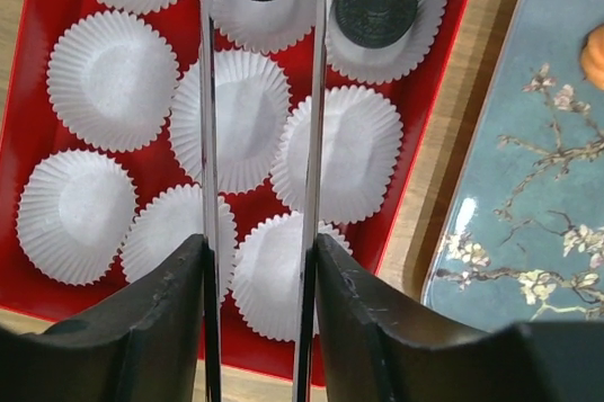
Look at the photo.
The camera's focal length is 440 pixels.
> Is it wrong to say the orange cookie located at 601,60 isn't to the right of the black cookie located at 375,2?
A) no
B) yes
B
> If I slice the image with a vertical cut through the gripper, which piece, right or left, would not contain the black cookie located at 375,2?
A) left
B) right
A
